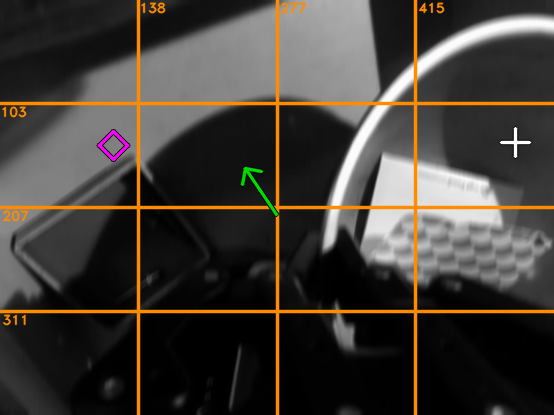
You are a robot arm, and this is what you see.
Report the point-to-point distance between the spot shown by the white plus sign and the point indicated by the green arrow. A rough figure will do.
13 cm

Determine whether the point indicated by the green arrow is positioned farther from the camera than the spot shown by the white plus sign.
Yes

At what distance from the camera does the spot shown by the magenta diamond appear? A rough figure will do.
21 cm

